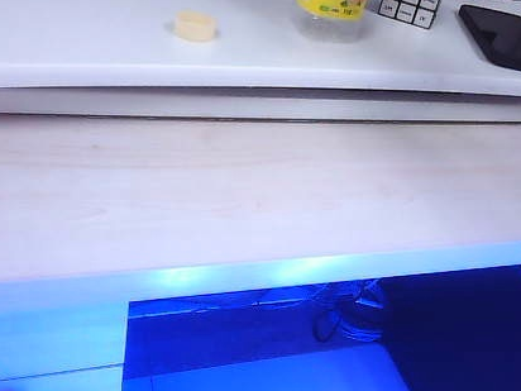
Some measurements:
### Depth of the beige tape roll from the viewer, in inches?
18.3 inches.

